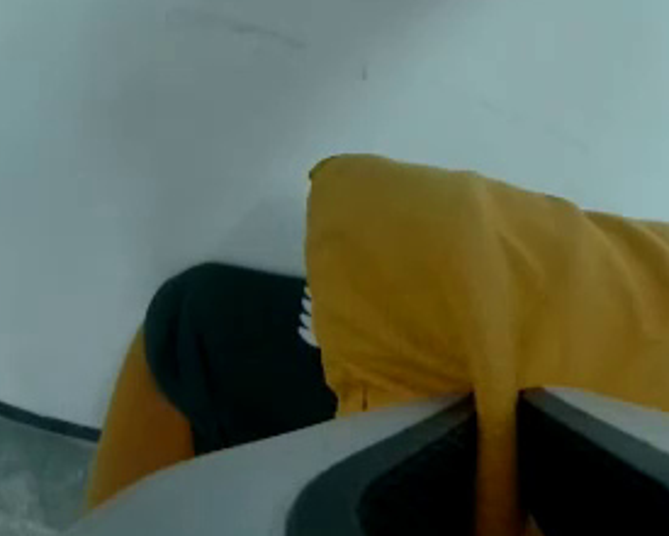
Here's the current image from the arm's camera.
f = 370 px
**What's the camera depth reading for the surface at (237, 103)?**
37 centimetres.

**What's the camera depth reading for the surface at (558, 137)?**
37 centimetres.

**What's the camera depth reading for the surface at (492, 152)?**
38 centimetres.

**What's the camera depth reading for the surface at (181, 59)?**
34 centimetres.

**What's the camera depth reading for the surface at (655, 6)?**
24 centimetres.

